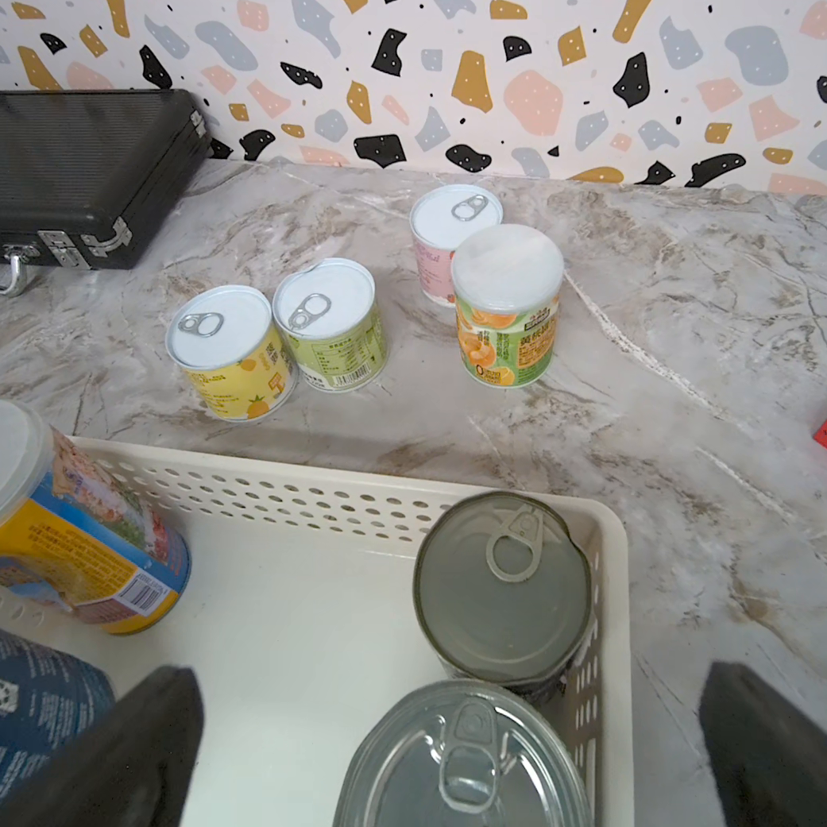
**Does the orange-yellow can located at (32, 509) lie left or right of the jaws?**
Compared with the jaws, the orange-yellow can located at (32, 509) is off to the left.

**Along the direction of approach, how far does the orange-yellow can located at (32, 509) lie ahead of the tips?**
In the gripper's forward direction, the gap from the tips to the orange-yellow can located at (32, 509) measures 0.12 metres.

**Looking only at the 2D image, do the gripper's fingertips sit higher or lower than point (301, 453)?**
The gripper's fingertips are lower in the 2D image.

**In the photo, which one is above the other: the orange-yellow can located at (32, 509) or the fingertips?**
The orange-yellow can located at (32, 509) appears above the fingertips in the photo.

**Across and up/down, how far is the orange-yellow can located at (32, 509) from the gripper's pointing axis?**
In the end effector's frame, pointing the fingers straight at the orange-yellow can located at (32, 509) calls for a shift of 0.19 metres left and 0.06 metres down.

